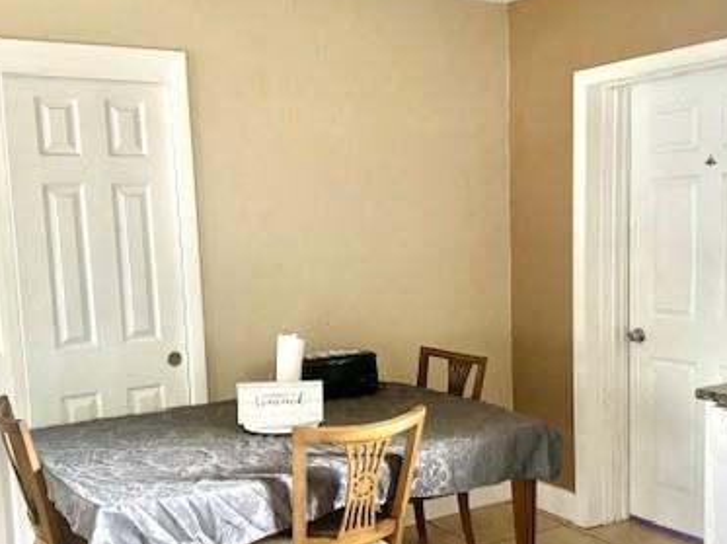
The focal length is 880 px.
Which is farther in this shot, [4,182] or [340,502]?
[4,182]

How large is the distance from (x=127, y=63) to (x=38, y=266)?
2.70 feet

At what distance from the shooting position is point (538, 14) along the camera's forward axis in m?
4.07

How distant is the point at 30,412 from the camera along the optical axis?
127 inches

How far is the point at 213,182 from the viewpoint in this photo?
3.53m

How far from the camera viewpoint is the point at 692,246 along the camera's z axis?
3.66 metres

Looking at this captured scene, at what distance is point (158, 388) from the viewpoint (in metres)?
3.45

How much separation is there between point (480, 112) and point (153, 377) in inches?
77.2

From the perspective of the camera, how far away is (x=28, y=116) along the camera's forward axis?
318cm

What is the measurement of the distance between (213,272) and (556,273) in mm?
1572

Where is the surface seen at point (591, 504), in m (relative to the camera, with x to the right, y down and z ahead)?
(1.04, 1.06, 3.94)

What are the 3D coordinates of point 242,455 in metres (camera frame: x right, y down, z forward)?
(-0.37, 0.56, 2.65)

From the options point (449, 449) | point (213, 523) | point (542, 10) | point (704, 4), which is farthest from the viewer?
point (542, 10)

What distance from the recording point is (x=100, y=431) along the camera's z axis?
117 inches

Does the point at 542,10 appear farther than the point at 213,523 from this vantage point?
Yes

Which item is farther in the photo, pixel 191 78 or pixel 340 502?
pixel 191 78

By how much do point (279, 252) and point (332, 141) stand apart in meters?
0.54

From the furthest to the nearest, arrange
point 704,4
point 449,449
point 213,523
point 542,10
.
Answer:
point 542,10 → point 704,4 → point 449,449 → point 213,523

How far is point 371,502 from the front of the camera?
2.54 meters

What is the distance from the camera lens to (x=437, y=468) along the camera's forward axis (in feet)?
9.02

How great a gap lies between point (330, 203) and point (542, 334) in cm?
120

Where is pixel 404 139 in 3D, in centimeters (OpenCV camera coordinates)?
(18, -59, 401)

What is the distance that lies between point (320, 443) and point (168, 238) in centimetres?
136
